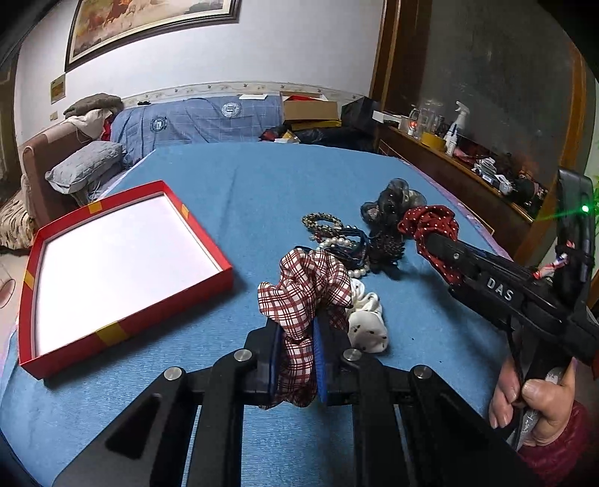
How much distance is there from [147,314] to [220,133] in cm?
158.8

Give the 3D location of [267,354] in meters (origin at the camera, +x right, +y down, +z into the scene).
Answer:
(-0.011, 0.039, 0.079)

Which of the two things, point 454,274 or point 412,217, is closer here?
point 454,274

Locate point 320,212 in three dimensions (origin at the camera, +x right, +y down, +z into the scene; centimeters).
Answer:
(3.8, -6.3, 37.5)

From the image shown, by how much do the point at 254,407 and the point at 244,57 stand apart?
2061 millimetres

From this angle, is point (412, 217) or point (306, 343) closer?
point (306, 343)

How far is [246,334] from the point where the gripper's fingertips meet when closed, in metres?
0.089

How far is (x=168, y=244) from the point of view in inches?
10.44

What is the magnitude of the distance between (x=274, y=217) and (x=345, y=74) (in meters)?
1.866

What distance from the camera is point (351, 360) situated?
74mm

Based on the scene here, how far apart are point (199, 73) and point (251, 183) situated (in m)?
1.745

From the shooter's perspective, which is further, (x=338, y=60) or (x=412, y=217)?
(x=338, y=60)

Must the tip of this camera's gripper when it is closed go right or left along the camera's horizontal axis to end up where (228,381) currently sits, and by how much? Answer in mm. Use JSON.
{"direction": "left", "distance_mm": 22}

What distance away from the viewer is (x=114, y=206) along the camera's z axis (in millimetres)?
299

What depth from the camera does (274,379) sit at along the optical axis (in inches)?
2.73

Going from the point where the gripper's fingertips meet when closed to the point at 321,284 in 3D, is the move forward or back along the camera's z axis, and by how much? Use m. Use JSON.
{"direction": "back", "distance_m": 0.020}

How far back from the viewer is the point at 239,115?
4.600 ft

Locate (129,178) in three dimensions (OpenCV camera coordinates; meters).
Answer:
(-0.389, -0.166, 0.409)

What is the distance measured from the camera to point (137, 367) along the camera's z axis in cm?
14.5

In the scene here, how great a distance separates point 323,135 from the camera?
124.6 cm

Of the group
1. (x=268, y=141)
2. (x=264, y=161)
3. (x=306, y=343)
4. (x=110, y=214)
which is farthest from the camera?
(x=268, y=141)

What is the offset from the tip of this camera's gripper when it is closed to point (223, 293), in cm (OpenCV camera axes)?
(-7.7, 0.9, 9.6)

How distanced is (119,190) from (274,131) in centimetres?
119.8

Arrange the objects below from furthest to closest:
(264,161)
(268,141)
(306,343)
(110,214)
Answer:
1. (268,141)
2. (264,161)
3. (110,214)
4. (306,343)

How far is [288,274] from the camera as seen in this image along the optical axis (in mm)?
107

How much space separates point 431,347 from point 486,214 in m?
0.606

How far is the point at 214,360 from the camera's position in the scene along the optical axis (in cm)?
16.9
